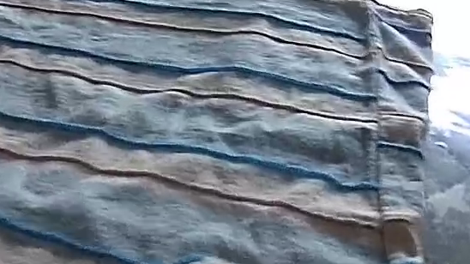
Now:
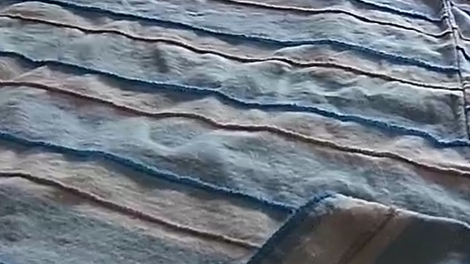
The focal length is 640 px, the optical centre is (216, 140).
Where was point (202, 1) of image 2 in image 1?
[109, 24]
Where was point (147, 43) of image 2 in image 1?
[42, 74]
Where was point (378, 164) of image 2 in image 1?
[267, 214]
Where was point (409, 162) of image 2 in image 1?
[302, 212]
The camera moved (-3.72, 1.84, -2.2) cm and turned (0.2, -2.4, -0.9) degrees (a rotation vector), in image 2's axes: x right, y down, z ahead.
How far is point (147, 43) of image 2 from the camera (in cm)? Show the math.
In image 1: (42, 74)
Lens distortion: too large to triangulate
Estimated depth: about 33.3 cm
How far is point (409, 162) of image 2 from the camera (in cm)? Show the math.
In image 1: (302, 212)
Lens distortion: too large to triangulate
Estimated depth: about 24.8 cm
